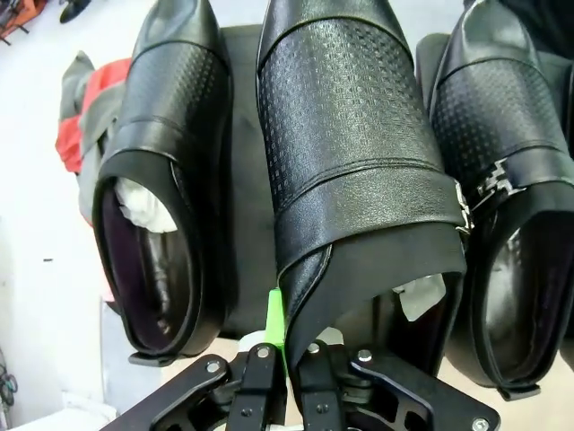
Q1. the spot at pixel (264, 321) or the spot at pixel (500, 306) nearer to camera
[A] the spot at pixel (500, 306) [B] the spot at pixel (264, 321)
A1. A

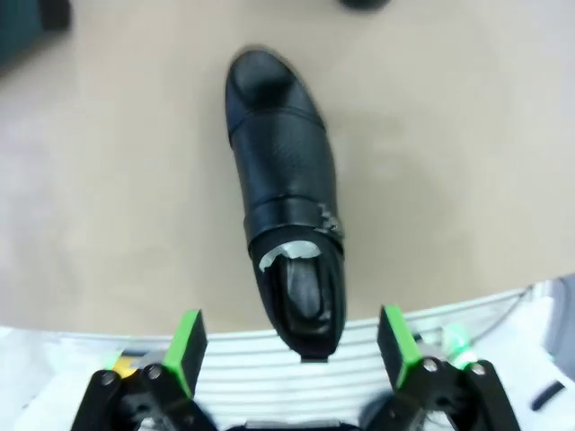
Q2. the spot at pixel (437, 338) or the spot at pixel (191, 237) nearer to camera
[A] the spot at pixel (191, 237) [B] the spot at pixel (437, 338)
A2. A

